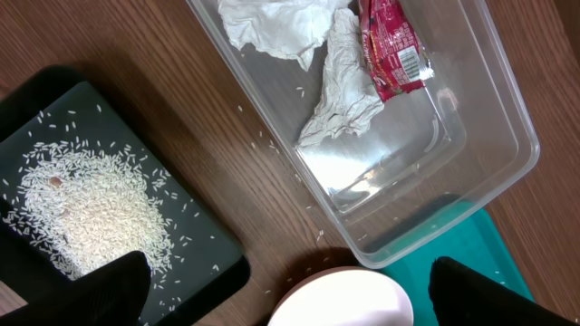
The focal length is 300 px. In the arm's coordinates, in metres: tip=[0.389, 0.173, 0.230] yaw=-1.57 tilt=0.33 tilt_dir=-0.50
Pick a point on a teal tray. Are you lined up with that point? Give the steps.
Teal tray: at (469, 244)
Spot straight below the gripper: (256, 158)
Error right in the picture ≈ 0.275 m
Error up in the picture ≈ -0.115 m
Picture right, in the arm's axes = (cos(yaw), sin(yaw)) = (cos(-1.57), sin(-1.57)) = (0.001, -1.000)
Picture up, in the arm's axes = (-sin(yaw), cos(yaw)) = (1.000, 0.001)
Move = error right × picture right + error up × picture up = 0.275 × (0.001, -1.000) + (-0.115) × (1.000, 0.001) = (-0.115, -0.275) m
Target = tip + move = (0.389, 0.173) + (-0.115, -0.275) = (0.274, -0.102) m
Distance to move = √((-0.115)² + (-0.275)²) = 0.298 m
Lined up (within 0.02 m)? 0.298 ≥ 0.02, so no
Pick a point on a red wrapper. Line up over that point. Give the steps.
Red wrapper: at (390, 37)
Spot straight below the gripper: (256, 158)
Error right in the picture ≈ 0.125 m
Error up in the picture ≈ 0.122 m
Picture right, in the arm's axes = (cos(yaw), sin(yaw)) = (cos(-1.57), sin(-1.57)) = (0.001, -1.000)
Picture up, in the arm's axes = (-sin(yaw), cos(yaw)) = (1.000, 0.001)
Move = error right × picture right + error up × picture up = 0.125 × (0.001, -1.000) + 0.122 × (1.000, 0.001) = (0.122, -0.125) m
Target = tip + move = (0.389, 0.173) + (0.122, -0.125) = (0.511, 0.048) m
Distance to move = √(0.122² + (-0.125)²) = 0.175 m
Lined up before the move (within 0.02 m)? 0.175 ≥ 0.02, so no
